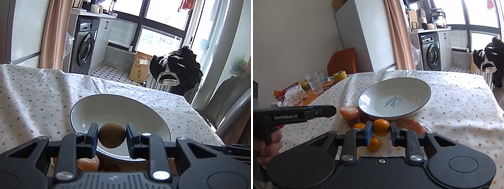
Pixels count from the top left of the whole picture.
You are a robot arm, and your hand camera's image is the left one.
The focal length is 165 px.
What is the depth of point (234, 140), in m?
1.05
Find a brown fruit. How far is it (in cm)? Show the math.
Location: (112, 135)
Edge pixels: (112, 122), (112, 148)
Apparent span = 148 - 122 = 26 px
Real span ~ 2.2 cm
Distance from the camera = focal length * real span / apparent span = 165 * 2.2 / 26 = 14.0 cm
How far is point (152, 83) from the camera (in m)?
1.39
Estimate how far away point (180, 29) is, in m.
2.54
